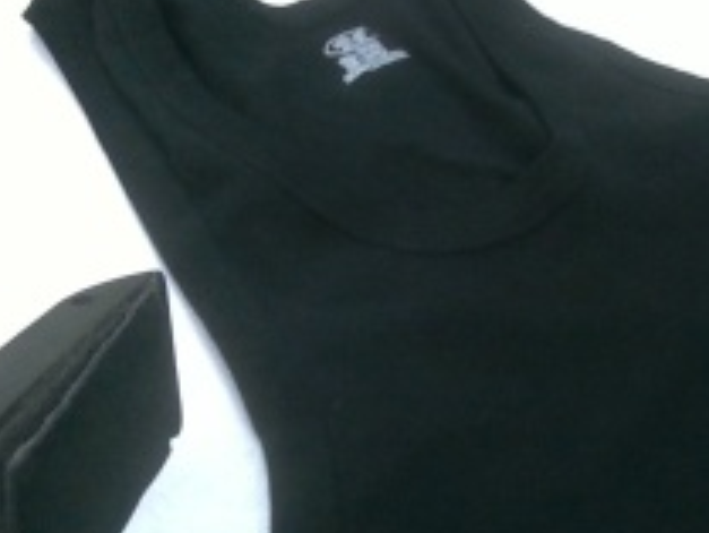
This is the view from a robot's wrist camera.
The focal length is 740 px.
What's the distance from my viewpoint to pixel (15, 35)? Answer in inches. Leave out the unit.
10.7

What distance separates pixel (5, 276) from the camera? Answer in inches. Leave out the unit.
8.4

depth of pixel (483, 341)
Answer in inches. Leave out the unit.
8.4

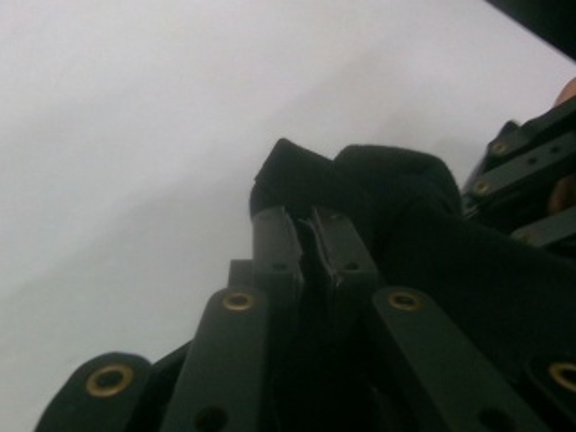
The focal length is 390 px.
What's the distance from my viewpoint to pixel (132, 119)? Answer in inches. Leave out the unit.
7.5

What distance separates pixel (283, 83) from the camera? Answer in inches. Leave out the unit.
9.7

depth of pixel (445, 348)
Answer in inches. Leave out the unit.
2.4

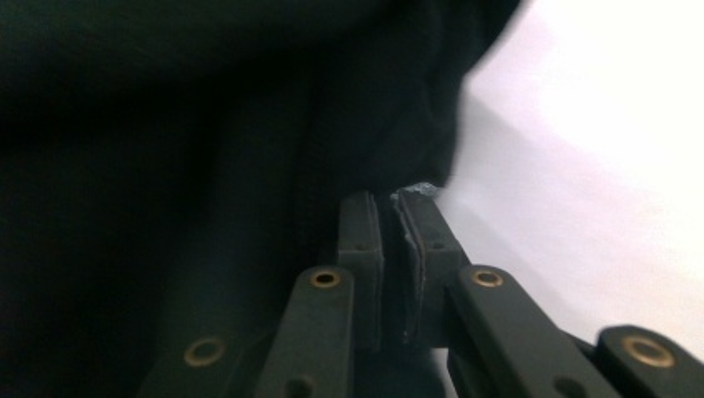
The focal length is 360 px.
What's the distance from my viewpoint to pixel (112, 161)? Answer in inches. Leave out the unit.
2.9

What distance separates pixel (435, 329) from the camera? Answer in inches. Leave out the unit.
3.2

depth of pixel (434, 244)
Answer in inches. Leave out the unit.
3.1

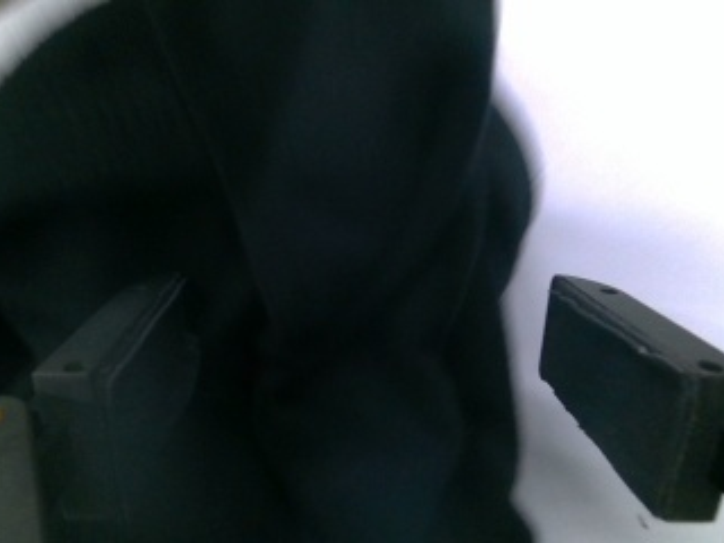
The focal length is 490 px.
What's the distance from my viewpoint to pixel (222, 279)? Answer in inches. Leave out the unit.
4.2

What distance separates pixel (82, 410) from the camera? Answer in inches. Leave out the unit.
2.5

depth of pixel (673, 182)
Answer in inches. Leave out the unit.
6.4

